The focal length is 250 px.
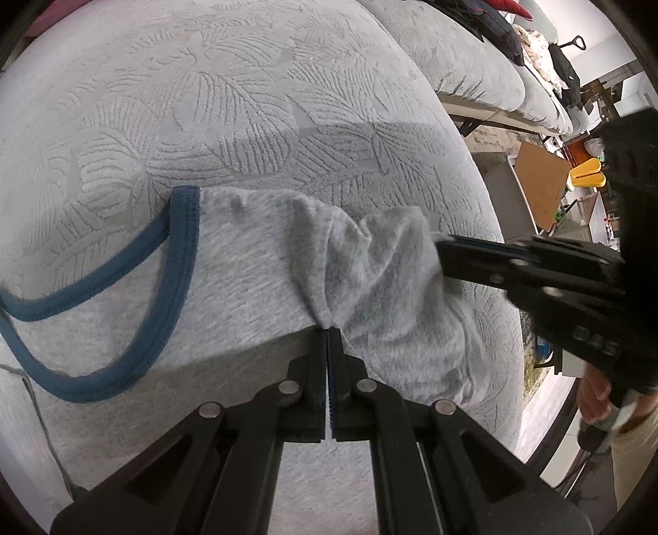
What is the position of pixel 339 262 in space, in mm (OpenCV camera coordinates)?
(7, -3, 117)

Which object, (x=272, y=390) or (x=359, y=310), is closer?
(x=272, y=390)

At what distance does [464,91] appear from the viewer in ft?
1.323

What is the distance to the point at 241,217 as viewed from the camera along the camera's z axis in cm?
11.1

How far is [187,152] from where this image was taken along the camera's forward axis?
0.422 ft

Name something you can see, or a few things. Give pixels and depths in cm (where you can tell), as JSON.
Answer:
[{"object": "cardboard sheet", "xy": [539, 185]}, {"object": "small grey garment", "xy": [263, 280], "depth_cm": 11.3}, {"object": "pale grey cushion", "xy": [246, 103], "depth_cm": 14.4}]

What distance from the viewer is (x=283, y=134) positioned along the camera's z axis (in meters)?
0.148

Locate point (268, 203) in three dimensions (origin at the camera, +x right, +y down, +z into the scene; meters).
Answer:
(-0.026, -0.030, 0.114)

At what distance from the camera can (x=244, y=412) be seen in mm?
61

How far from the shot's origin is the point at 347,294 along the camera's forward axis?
118 millimetres

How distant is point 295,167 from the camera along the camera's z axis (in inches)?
5.79

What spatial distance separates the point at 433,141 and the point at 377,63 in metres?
0.104

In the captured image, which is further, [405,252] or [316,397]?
[405,252]

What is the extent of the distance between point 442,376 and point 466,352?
0.087ft

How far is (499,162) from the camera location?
0.909 metres

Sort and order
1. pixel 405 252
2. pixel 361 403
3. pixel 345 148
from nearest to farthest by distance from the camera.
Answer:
pixel 361 403
pixel 405 252
pixel 345 148

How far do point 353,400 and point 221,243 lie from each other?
0.086 metres

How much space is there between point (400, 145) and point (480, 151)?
3.379 ft
